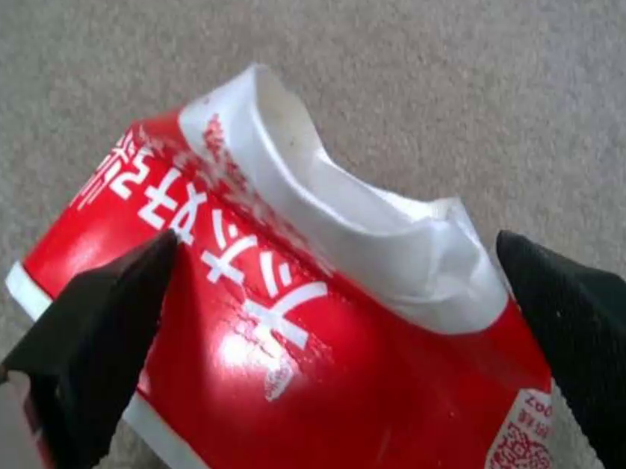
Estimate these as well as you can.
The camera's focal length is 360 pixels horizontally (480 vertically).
**Depth to the crumpled red-and-white paper packet at (297, 320), please. (Unit: inches)**
4.2 inches

**Please report the distance between the lens and the beige carpet at (468, 60). (Unit: inches)**
7.9 inches

**Depth reading at the surface at (104, 234)? (Unit: inches)**
4.5 inches

**The surface at (419, 174) and the surface at (571, 131): which one is nearer to the camera?**
the surface at (419, 174)

**How far back from the lens is the surface at (403, 411)? (Unit: inches)**
4.1 inches

